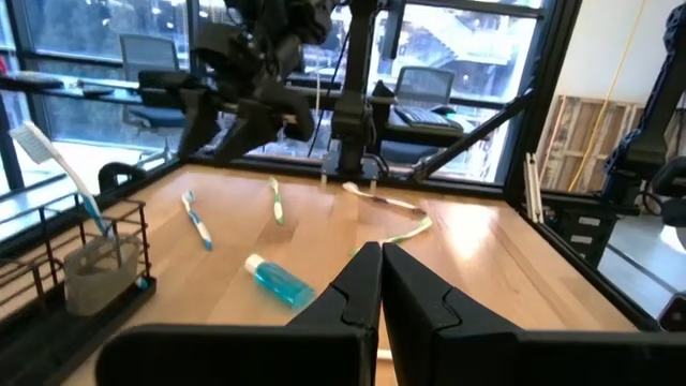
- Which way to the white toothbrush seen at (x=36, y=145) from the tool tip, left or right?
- Left, judging by the image.
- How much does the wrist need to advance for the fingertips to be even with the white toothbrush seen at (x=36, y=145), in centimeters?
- Close to 16.1 centimeters.
